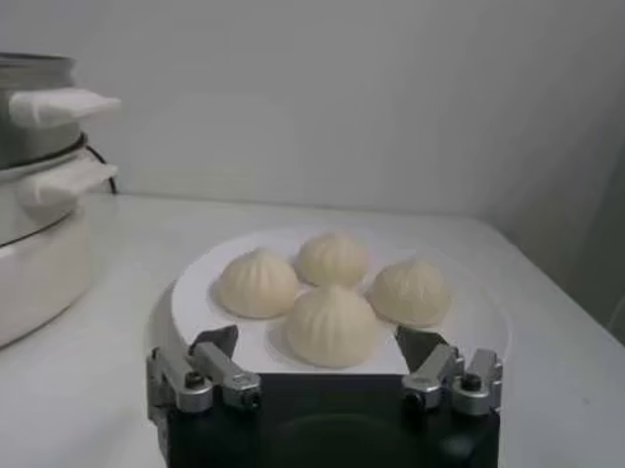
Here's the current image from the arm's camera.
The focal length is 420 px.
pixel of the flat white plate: (197, 295)
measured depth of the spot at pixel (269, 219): 65.1 centimetres
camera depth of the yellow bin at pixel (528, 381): yellow bin not visible
